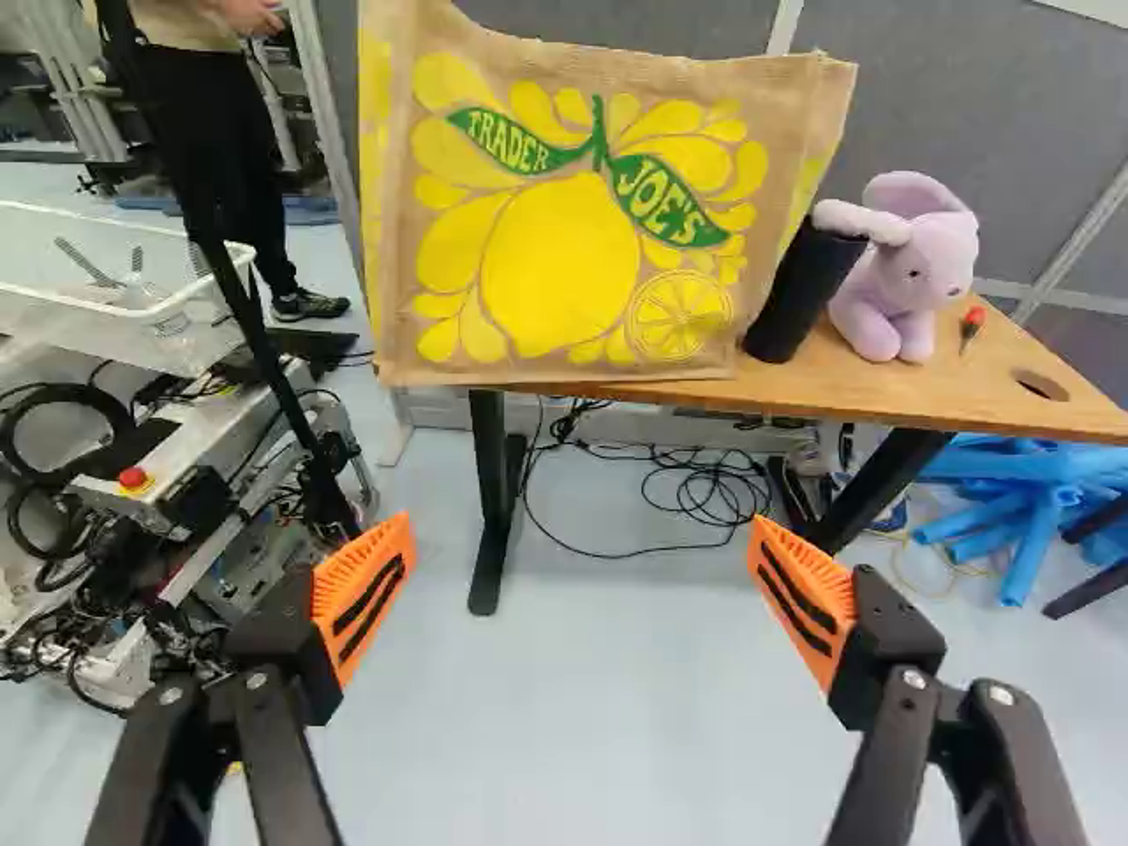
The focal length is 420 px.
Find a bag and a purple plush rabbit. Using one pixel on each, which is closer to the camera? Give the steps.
Bag: pixel (582, 221), depth ~ 44.9 cm
Purple plush rabbit: pixel (915, 274), depth ~ 54.3 cm
Comparison: 44.9 < 54.3
Closer: bag
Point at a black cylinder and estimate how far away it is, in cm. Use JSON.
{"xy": [808, 291], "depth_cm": 51.2}
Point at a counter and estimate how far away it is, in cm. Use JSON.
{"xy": [986, 399], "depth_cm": 57.0}
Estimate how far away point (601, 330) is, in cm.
47.7
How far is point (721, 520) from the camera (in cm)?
120.6
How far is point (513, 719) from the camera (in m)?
0.817
